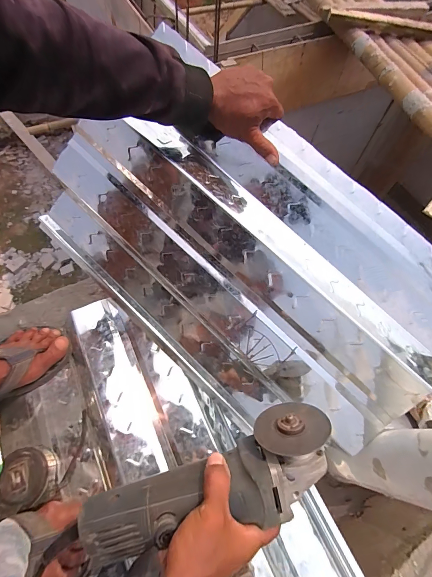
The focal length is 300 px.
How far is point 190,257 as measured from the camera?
0.429 meters

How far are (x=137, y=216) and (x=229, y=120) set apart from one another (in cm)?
18.7

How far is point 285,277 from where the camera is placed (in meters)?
0.399

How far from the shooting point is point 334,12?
971 millimetres

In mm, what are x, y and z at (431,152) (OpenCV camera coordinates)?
(1160, -740, 1548)

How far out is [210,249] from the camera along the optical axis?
16.50 inches

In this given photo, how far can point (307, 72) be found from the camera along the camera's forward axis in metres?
1.160

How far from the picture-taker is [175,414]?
49.2cm

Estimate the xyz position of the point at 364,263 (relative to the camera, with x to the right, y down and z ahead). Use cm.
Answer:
(20.3, -3.7, 41.1)

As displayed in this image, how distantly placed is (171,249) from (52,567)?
1.413ft

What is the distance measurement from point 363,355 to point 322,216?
0.190m

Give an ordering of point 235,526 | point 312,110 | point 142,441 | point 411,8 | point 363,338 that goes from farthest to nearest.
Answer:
point 312,110, point 411,8, point 142,441, point 363,338, point 235,526

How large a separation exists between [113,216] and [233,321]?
238 mm

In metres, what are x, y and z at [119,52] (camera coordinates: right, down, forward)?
(-0.099, -0.240, 0.277)

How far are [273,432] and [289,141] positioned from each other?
1.198 feet

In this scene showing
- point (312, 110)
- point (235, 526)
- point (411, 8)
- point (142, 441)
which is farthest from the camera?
point (312, 110)

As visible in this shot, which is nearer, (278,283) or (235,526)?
(235,526)

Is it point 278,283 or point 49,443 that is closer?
point 278,283

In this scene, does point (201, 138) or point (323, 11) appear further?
point (323, 11)

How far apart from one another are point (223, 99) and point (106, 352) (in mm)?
431

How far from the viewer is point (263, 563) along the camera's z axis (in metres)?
0.446

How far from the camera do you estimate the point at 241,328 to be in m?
0.431

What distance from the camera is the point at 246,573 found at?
0.407 meters
